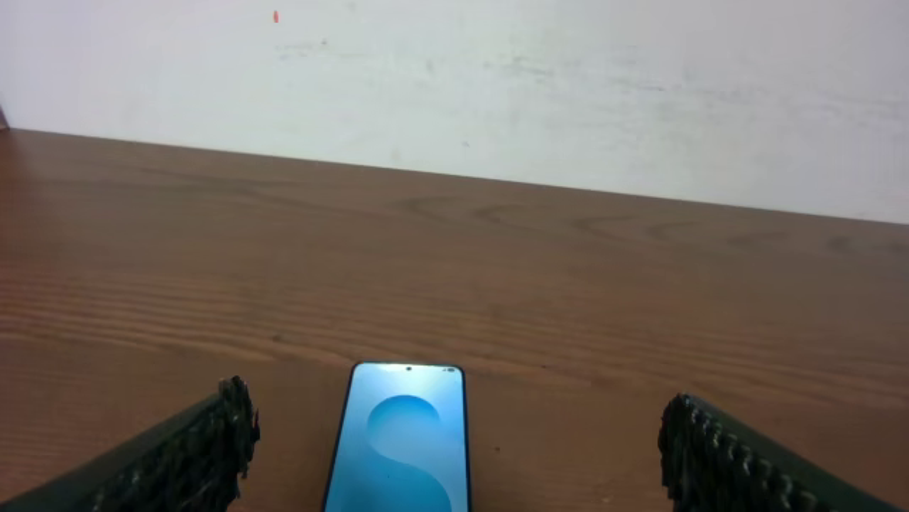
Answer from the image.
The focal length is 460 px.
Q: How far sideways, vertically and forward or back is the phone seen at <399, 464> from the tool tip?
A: 31 millimetres left, then 138 millimetres down, then 104 millimetres forward
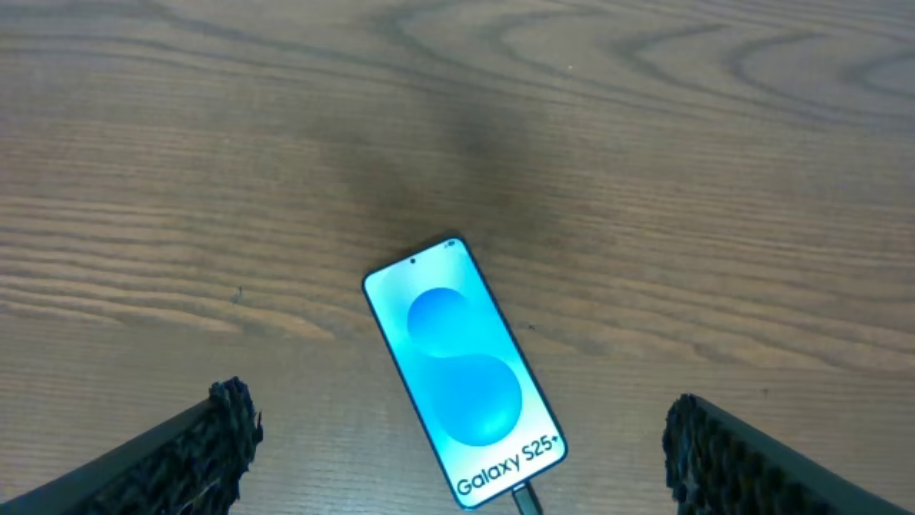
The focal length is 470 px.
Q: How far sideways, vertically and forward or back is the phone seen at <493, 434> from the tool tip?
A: 20 millimetres right, then 148 millimetres down, then 135 millimetres forward
